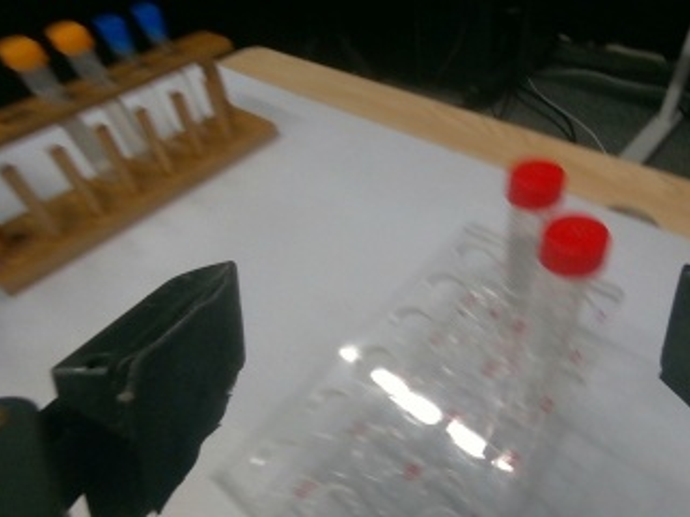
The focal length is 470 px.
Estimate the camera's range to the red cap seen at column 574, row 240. I'd estimate 14.2 cm.
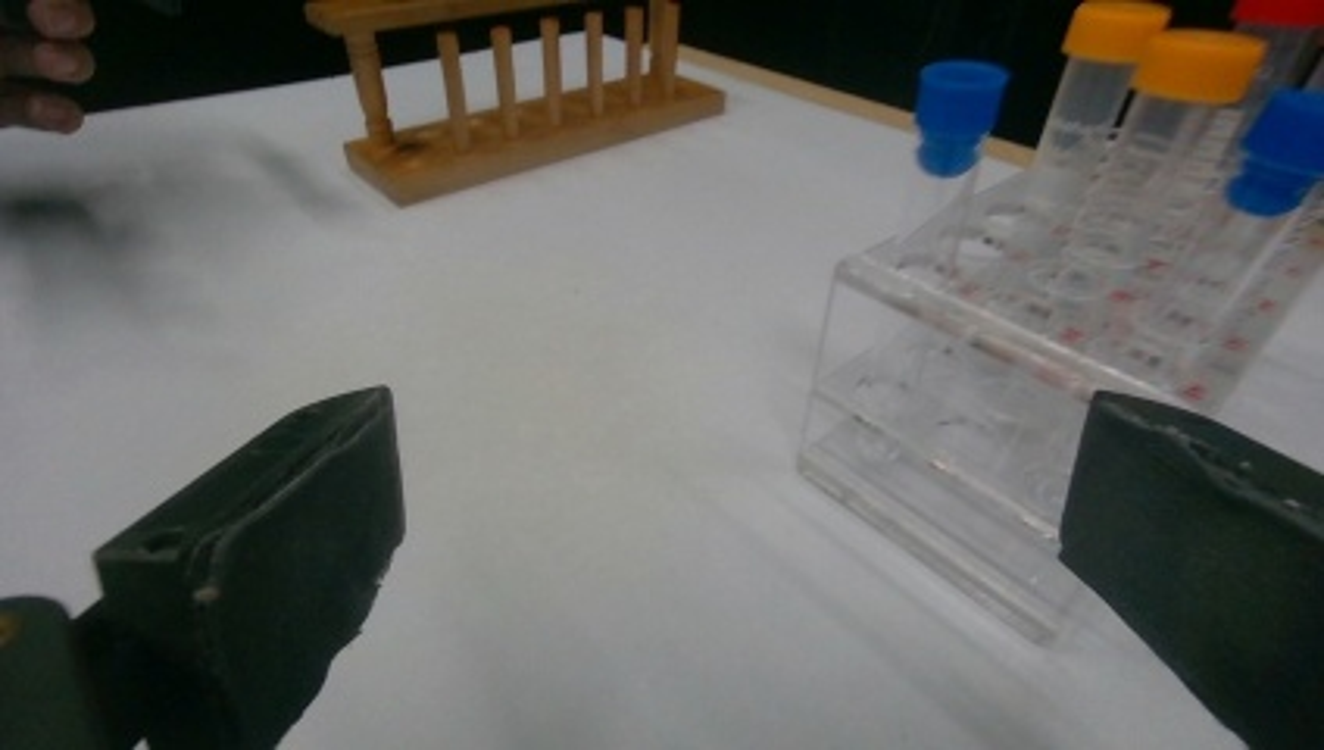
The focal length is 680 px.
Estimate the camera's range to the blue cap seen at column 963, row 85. I'd estimate 13.1 cm.
